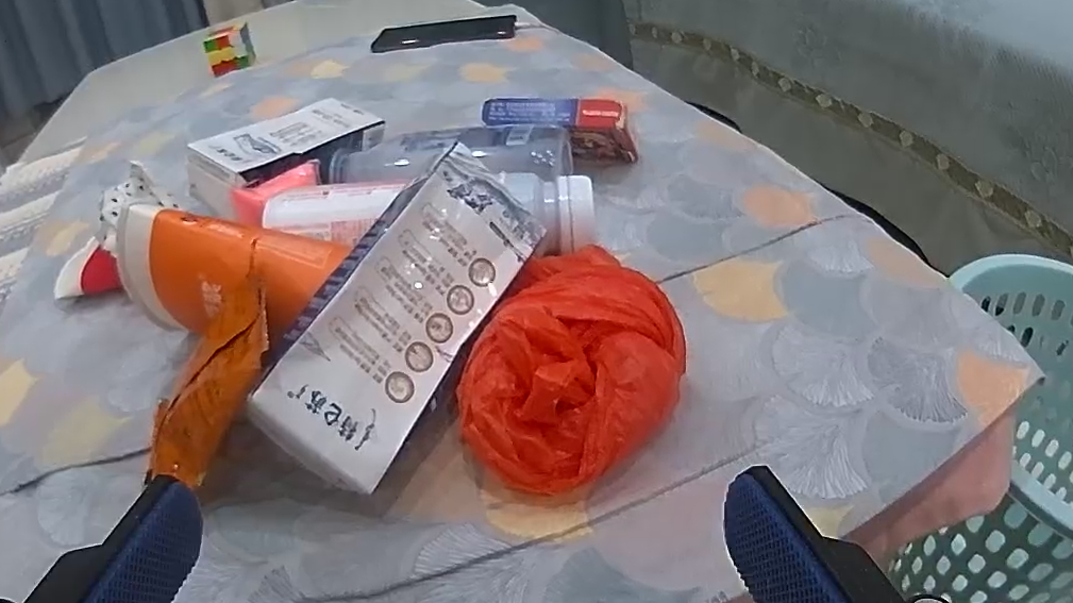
Give your best guess for how wide the white carton seen at (378, 350) is. Answer in a sentence. The span of the white carton seen at (378, 350) from edge to edge is 5.1 cm.
Estimate the true distance between the white carton seen at (378, 350) and the bottle seen at (537, 149). Answer in a sentence. Between the white carton seen at (378, 350) and the bottle seen at (537, 149), the distance is 16.8 cm.
For this image, determine the depth of the bottle seen at (537, 149). Answer in a sentence. In this image, the depth of the bottle seen at (537, 149) is roughly 34.9 cm.
The light blue trash basket seen at (998, 557) — depth? Answer in a sentence. The camera sees the light blue trash basket seen at (998, 557) at a depth of 27.2 cm.
Estimate how far from the lens the white carton seen at (378, 350) is. Answer in a sentence. Along the camera's viewing axis, the white carton seen at (378, 350) is 23.4 cm out.
